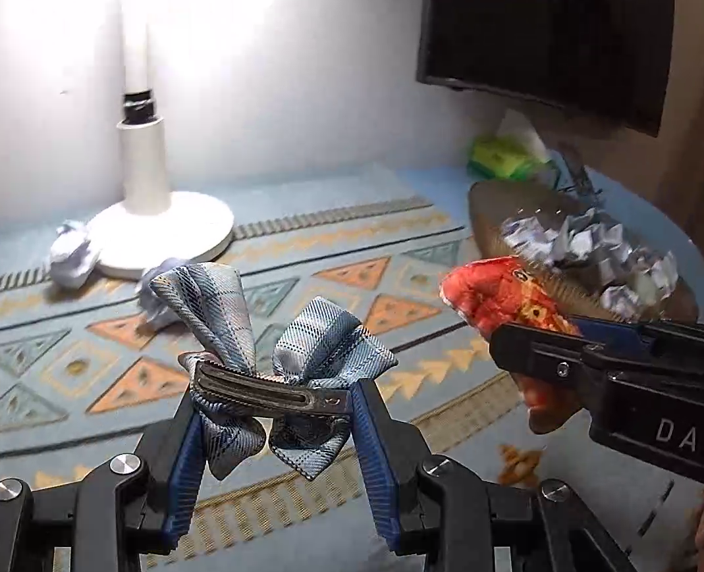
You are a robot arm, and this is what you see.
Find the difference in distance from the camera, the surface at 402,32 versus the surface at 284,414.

366 mm behind.

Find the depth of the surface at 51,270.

Looks like 263 mm.

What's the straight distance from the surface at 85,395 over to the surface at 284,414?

Best guess: 186 mm.

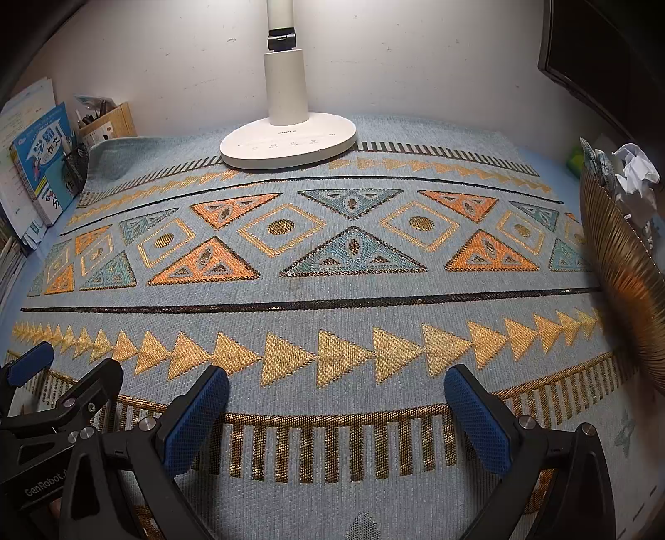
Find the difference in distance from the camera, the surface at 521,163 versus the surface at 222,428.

161 mm behind.

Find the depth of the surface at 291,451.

Looks like 92 mm.

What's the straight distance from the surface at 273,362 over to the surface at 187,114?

Best guess: 400 mm.

